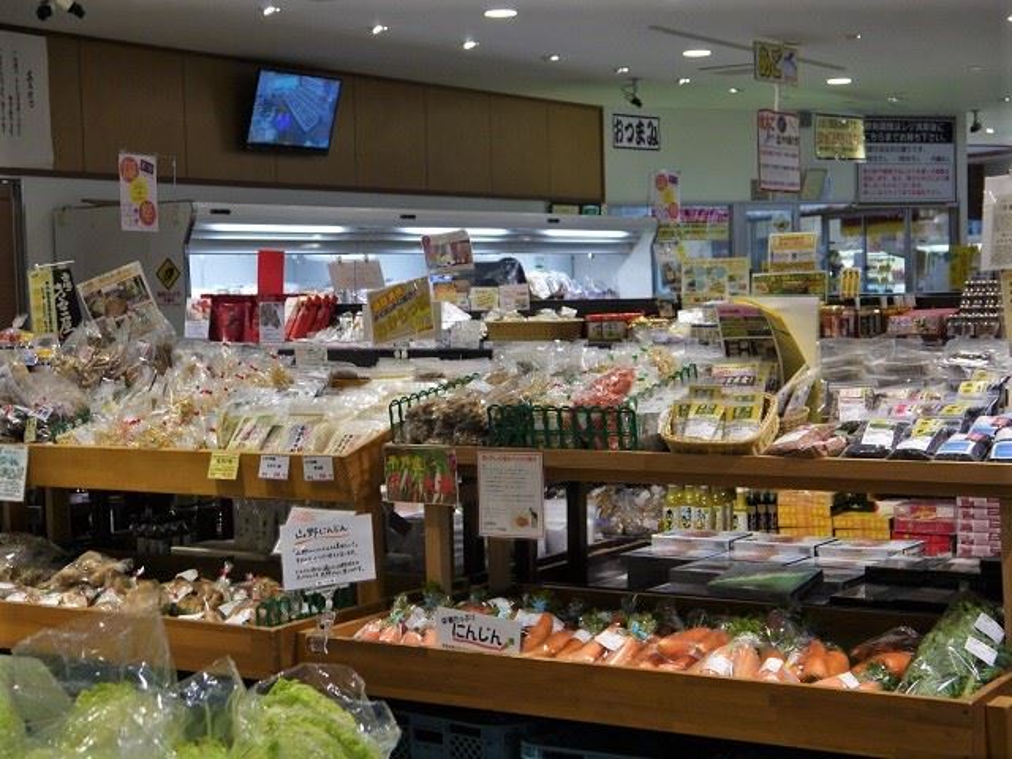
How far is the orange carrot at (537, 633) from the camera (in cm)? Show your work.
Endpoints: (553, 617), (521, 651)
Real size ≈ 11.8 cm
Size in the image = √((553 − 521)² + (651 − 617)²) = 47 px
Focal length ≈ 1810 px
Depth = focal length × real size ÷ size in the image = 1810 × 11.8 ÷ 47 = 454.4 cm
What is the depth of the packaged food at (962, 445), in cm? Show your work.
Endpoints: (936, 450), (987, 451)
Real size ≈ 12.3 cm
Size in the image = √((987 − 936)² + (451 − 450)²) = 51 px
Depth = focal length × real size ÷ size in the image = 1810 × 12.3 ÷ 51 = 436.5 cm
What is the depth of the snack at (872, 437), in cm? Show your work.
Endpoints: (843, 455), (908, 425)
Real size ≈ 17.6 cm
Size in the image = √((908 − 843)² + (455 − 425)²) = 72 px
Depth = focal length × real size ÷ size in the image = 1810 × 17.6 ÷ 72 = 442.4 cm
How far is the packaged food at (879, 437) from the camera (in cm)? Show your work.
Endpoints: (843, 455), (907, 425)
Real size ≈ 17.4 cm
Size in the image = √((907 − 843)² + (455 − 425)²) = 71 px
Depth = focal length × real size ÷ size in the image = 1810 × 17.4 ÷ 71 = 443.6 cm
